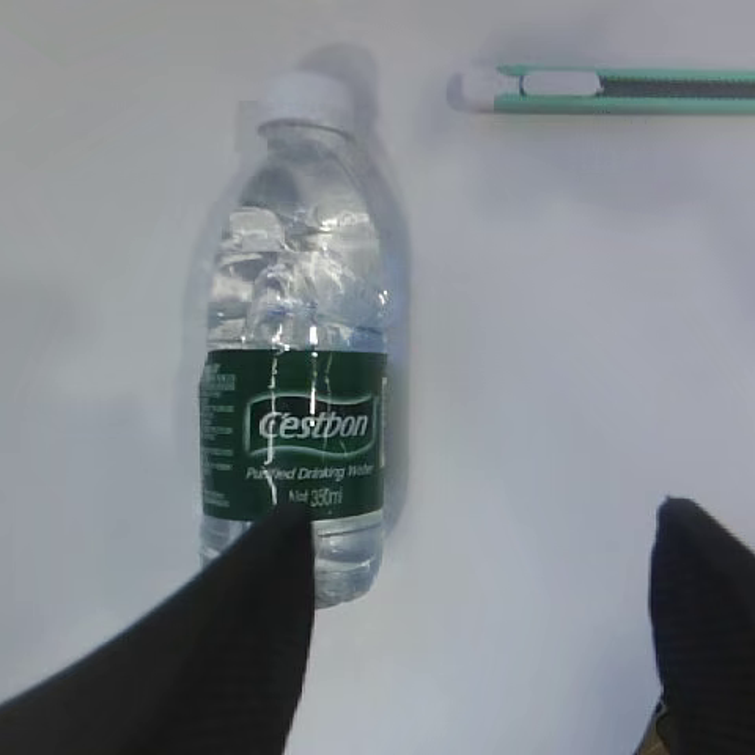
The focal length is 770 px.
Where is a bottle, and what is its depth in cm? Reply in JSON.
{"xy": [299, 310], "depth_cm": 24.8}
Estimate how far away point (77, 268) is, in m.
0.305
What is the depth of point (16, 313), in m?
0.305
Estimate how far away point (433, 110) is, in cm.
30.0
